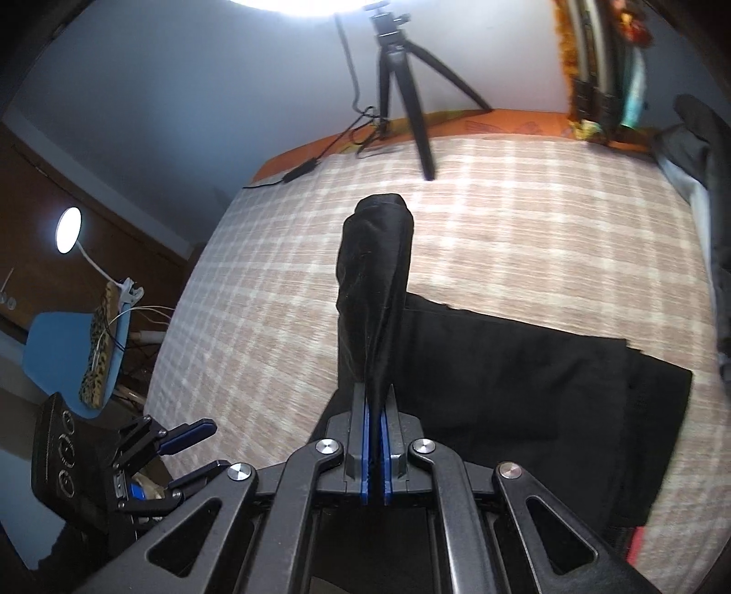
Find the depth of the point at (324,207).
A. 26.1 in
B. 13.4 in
B
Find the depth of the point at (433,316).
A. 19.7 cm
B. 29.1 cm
A
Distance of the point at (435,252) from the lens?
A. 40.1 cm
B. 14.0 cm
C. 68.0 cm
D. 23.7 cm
D
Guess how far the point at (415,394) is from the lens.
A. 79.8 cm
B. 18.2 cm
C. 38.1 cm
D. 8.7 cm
B
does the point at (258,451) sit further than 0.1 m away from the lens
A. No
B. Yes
B
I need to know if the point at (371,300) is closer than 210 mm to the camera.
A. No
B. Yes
B
